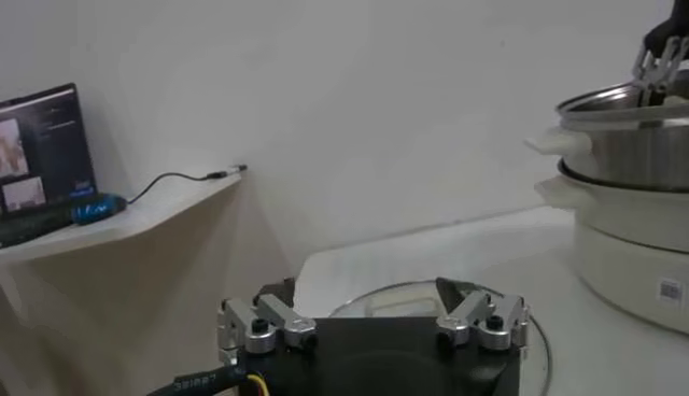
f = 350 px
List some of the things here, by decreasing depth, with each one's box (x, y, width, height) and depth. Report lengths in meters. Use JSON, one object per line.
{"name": "laptop", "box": [0, 84, 98, 163], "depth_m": 0.735}
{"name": "white electric steamer pot", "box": [525, 72, 164, 261], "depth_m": 0.321}

